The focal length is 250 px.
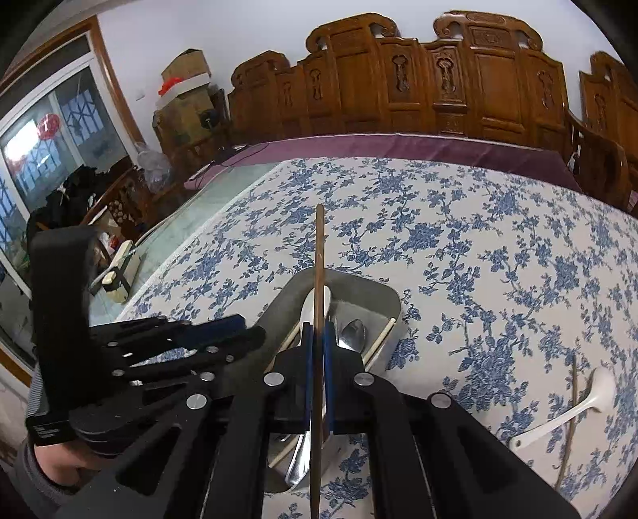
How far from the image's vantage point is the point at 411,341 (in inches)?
9.00

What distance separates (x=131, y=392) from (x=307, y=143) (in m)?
1.313

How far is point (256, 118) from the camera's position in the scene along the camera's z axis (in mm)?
1480

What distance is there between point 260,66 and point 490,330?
5.835 feet

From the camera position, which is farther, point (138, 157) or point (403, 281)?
point (138, 157)

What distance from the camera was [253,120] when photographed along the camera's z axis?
1.504 m

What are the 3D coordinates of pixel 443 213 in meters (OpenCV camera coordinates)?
(0.199, -0.076, 0.357)

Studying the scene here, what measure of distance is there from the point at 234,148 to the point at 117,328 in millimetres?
1774

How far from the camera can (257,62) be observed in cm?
121.5

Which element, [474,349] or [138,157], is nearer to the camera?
[474,349]

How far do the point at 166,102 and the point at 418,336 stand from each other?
6.945ft

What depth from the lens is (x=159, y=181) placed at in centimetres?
144.4

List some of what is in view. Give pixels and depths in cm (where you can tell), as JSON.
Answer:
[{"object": "thin brown chopstick", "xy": [568, 443]}, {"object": "white spoon", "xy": [591, 396]}, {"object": "tray", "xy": [383, 296], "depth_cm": 23.5}]

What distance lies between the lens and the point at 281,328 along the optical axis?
263 millimetres

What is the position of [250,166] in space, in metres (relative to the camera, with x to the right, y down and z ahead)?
(-0.237, -0.326, 0.796)

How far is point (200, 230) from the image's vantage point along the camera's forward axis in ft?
1.781

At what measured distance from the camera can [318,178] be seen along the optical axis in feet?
1.826

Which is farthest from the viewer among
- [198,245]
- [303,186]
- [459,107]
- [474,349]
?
[459,107]
